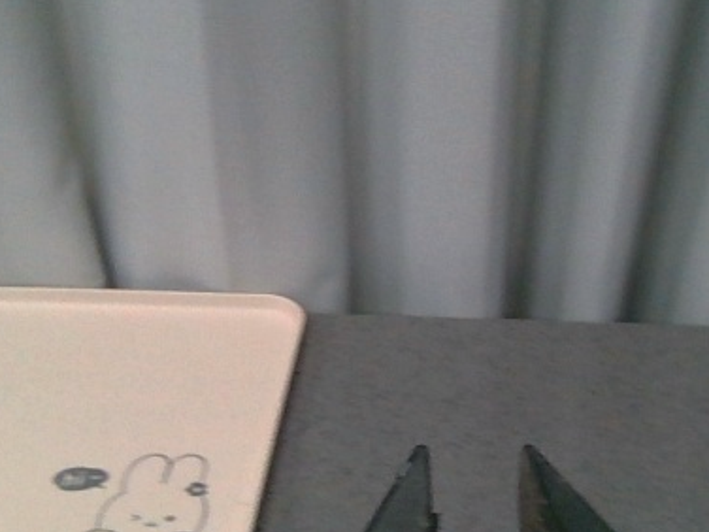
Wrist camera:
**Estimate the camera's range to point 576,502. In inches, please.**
Point 576,502 sits about 3.2 in away.

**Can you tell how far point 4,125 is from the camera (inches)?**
Around 20.6 in.

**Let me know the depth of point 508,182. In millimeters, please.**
Maybe 538 mm.

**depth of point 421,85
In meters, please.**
Roughly 0.503 m from the viewpoint.

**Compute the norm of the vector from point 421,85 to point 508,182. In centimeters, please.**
Just about 9.5 cm.

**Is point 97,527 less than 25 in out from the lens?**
Yes

